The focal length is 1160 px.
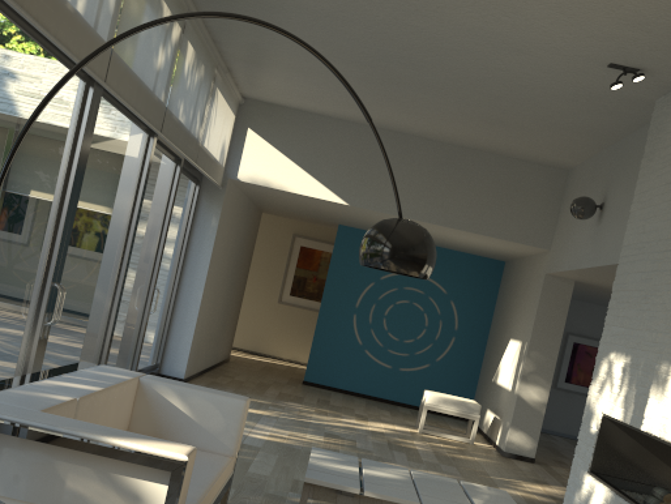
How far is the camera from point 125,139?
748cm

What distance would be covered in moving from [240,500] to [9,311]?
1708 mm

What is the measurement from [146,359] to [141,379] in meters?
5.86

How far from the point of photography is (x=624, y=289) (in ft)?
25.1

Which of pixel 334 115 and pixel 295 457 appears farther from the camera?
pixel 334 115

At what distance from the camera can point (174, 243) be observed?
11452mm

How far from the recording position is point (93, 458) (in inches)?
140

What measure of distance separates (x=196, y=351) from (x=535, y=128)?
4.62 meters

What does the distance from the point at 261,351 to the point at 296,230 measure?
2.11 m

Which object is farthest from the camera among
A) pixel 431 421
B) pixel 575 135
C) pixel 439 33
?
pixel 431 421

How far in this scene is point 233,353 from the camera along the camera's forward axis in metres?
18.5

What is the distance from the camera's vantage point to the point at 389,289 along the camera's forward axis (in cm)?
1547

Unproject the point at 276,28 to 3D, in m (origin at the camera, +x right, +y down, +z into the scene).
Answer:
(-0.19, -0.70, 3.69)

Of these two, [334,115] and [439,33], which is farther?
[334,115]

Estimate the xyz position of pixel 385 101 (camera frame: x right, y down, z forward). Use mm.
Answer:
(451, -1348, 10482)

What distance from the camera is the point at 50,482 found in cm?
355

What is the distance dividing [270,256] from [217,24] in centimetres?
1065

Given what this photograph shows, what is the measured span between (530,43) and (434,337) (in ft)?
27.8

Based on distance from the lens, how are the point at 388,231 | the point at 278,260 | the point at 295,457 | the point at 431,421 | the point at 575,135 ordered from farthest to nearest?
1. the point at 278,260
2. the point at 431,421
3. the point at 575,135
4. the point at 295,457
5. the point at 388,231

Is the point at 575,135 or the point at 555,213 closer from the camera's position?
the point at 575,135

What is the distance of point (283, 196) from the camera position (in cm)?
1288

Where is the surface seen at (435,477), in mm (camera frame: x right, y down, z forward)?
(603, 1361, 6932)

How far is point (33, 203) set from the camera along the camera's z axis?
5.73 metres
